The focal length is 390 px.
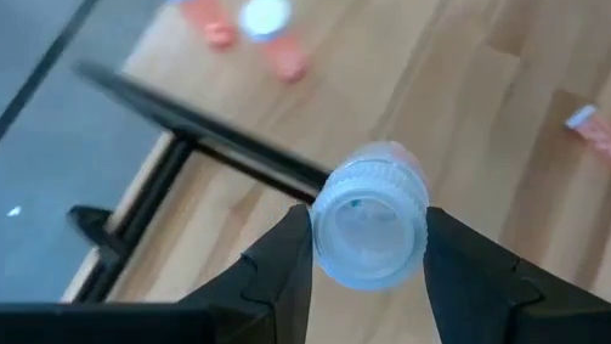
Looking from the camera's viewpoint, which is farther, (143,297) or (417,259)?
(143,297)

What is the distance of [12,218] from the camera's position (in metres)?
1.520

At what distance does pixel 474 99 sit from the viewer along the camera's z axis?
0.394 m

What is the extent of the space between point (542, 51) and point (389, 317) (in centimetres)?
31.4

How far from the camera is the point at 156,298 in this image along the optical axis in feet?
1.372

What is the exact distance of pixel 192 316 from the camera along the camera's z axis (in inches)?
1.42

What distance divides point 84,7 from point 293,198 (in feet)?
5.684

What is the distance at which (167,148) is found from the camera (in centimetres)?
44.2

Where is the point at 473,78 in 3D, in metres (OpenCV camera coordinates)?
(0.177, -0.099, 0.399)

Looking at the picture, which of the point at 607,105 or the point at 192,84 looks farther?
the point at 192,84

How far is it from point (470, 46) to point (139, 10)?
1.589 meters

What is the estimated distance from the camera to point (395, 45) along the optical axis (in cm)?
42.8

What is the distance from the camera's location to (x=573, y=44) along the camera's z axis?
15.10 inches

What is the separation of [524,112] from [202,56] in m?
0.368

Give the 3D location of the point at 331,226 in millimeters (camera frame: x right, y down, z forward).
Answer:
(7, 14, 105)

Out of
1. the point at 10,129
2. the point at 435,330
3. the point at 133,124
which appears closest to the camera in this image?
the point at 435,330

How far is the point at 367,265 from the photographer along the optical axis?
0.104 metres

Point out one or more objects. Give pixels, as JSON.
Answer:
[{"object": "white-capped clear bottle", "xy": [369, 223]}]
